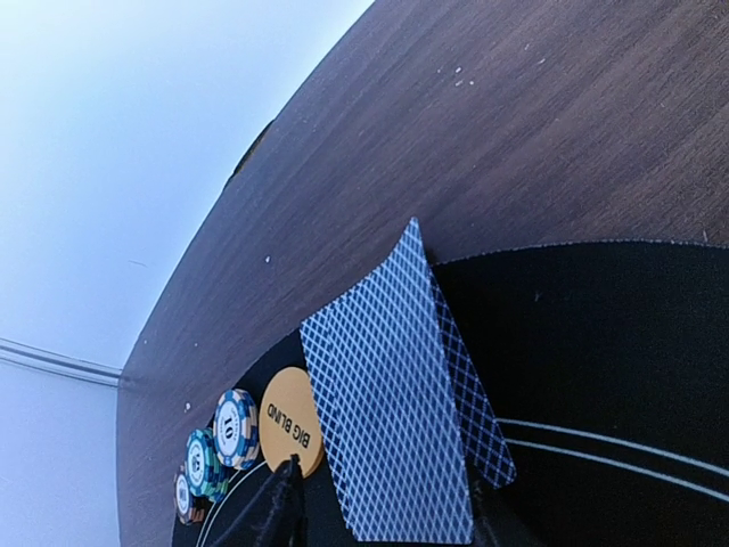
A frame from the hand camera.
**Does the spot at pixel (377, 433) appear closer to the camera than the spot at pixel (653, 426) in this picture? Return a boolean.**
false

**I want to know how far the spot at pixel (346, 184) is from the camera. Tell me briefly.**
18.1 cm or so.

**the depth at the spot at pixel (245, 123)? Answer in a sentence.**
It's roughly 31.4 cm from the lens.

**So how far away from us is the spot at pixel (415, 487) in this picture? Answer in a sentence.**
It's 9.6 cm away.

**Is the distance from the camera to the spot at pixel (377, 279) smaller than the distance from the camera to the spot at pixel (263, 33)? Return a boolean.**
true

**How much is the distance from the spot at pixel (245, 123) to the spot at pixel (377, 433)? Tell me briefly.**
Around 29.3 cm, point to point.

